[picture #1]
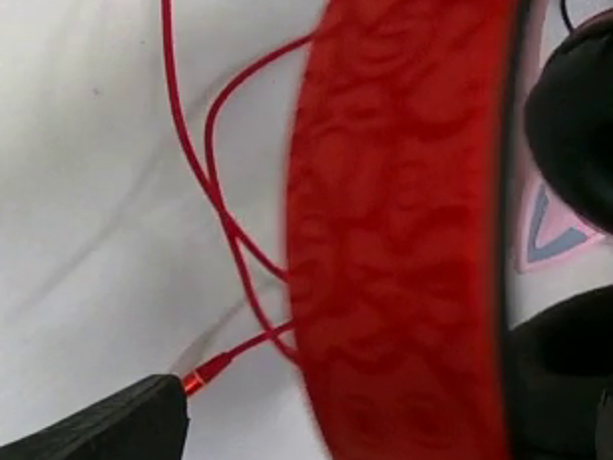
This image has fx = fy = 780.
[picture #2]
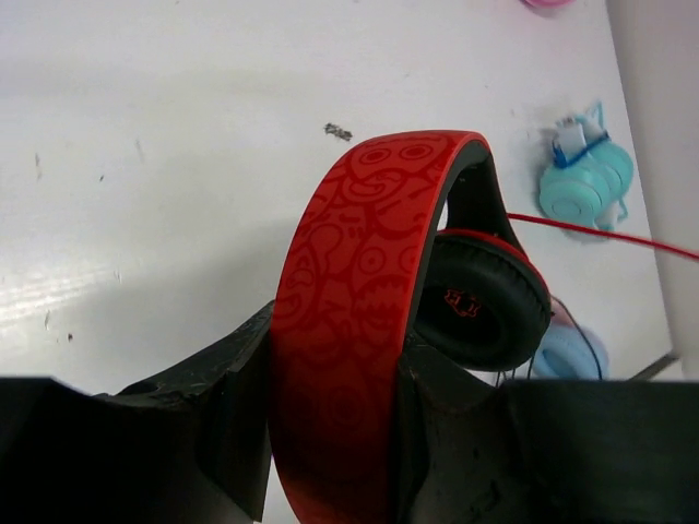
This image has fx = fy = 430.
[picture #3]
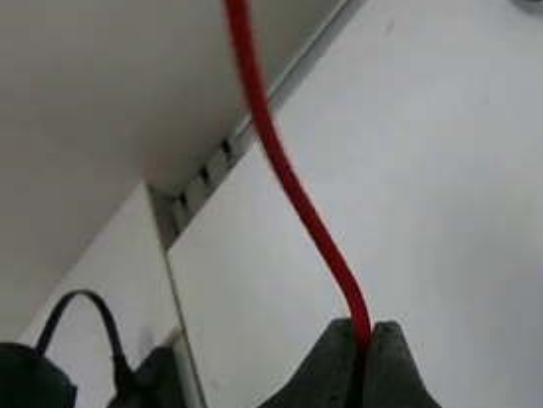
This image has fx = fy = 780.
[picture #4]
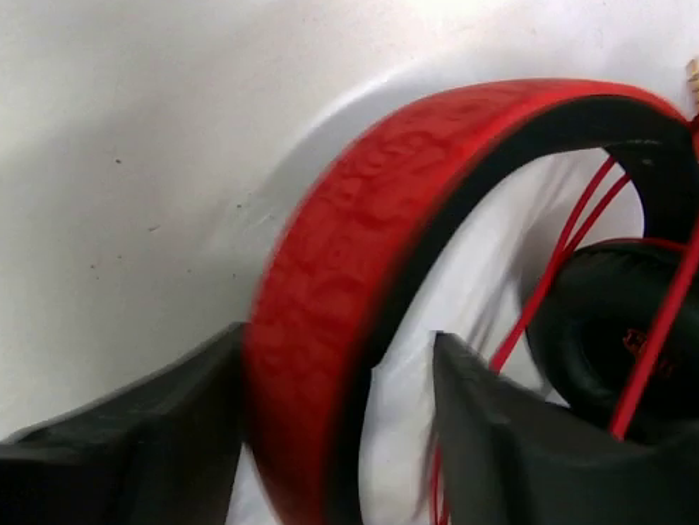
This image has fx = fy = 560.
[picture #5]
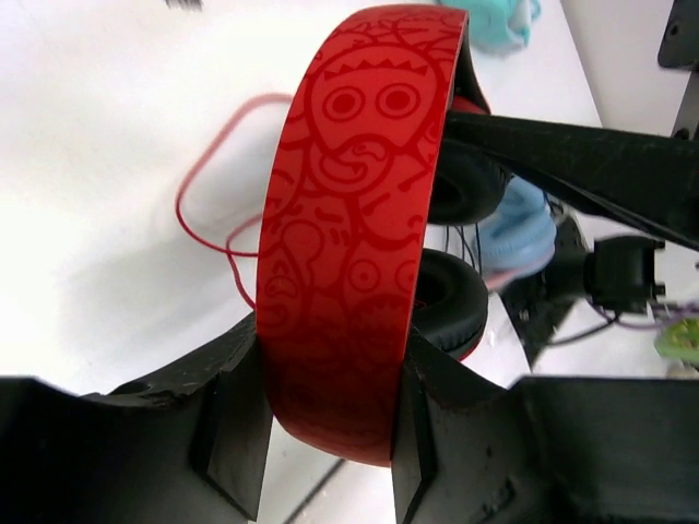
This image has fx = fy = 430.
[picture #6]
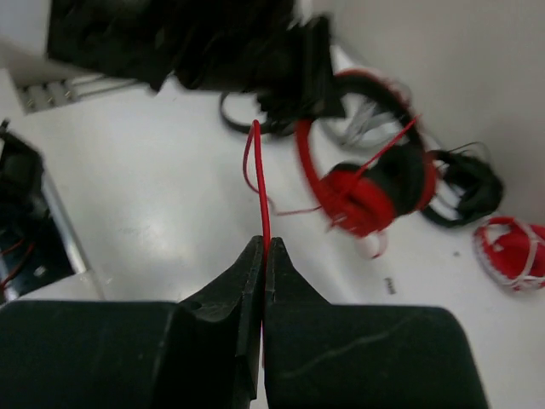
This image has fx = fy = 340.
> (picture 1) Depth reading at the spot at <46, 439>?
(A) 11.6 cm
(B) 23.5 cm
(A) 11.6 cm
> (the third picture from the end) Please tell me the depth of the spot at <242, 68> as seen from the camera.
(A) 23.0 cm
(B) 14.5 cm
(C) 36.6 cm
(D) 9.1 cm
(B) 14.5 cm
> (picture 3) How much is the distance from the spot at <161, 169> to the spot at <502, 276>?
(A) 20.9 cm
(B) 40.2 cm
(B) 40.2 cm
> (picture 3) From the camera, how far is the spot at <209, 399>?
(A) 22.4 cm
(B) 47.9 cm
(B) 47.9 cm
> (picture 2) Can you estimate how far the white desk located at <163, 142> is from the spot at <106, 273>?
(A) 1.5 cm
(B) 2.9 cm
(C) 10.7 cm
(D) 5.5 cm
(C) 10.7 cm
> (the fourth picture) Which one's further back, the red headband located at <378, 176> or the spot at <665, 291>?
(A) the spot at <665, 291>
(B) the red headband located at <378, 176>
(A) the spot at <665, 291>
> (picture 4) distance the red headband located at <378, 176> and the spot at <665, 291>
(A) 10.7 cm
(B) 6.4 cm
(A) 10.7 cm
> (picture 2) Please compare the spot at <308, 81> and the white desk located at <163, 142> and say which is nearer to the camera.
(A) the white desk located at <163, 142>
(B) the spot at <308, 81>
(A) the white desk located at <163, 142>
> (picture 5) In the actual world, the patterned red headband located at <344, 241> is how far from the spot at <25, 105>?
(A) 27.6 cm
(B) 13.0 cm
(A) 27.6 cm
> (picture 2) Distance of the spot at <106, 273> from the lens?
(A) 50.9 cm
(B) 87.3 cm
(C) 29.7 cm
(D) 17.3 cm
(C) 29.7 cm
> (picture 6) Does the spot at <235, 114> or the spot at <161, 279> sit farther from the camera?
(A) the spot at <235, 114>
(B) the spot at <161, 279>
(A) the spot at <235, 114>
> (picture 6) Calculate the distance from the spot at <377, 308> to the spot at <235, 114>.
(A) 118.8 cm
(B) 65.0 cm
(B) 65.0 cm
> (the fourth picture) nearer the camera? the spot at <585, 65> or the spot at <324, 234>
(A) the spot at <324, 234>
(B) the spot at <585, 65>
(A) the spot at <324, 234>
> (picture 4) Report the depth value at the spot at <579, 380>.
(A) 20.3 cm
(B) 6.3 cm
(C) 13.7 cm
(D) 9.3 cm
(A) 20.3 cm
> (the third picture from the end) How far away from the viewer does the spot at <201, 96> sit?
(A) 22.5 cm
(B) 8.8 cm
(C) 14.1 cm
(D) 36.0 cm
(C) 14.1 cm
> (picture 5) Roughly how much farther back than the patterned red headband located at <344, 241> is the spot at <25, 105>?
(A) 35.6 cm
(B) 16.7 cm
(B) 16.7 cm
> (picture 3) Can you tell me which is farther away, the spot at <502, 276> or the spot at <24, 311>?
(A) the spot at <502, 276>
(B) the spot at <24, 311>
(B) the spot at <24, 311>
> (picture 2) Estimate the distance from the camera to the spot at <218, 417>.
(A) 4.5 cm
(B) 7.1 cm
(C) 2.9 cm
(B) 7.1 cm
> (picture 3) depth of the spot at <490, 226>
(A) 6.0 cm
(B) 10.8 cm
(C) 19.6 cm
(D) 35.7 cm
(D) 35.7 cm
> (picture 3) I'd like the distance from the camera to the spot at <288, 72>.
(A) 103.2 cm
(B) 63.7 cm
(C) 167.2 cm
(B) 63.7 cm
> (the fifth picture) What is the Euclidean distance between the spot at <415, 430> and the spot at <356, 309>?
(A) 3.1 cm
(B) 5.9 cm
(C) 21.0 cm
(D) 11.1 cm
(A) 3.1 cm
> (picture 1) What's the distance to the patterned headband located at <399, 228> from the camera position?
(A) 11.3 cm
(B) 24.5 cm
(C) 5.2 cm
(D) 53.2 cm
(A) 11.3 cm
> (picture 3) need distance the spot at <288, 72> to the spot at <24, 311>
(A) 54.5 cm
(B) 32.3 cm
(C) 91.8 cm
(B) 32.3 cm
